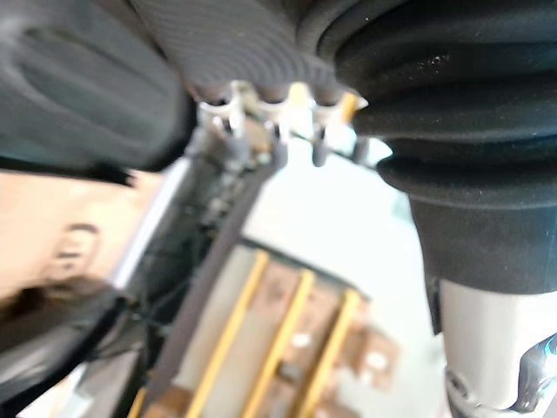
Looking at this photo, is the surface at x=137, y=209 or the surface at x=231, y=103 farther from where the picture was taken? Looks like the surface at x=137, y=209.
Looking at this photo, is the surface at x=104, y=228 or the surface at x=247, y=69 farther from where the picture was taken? Looks like the surface at x=104, y=228.
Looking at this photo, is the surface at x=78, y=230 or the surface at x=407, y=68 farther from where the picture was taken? Looks like the surface at x=78, y=230.
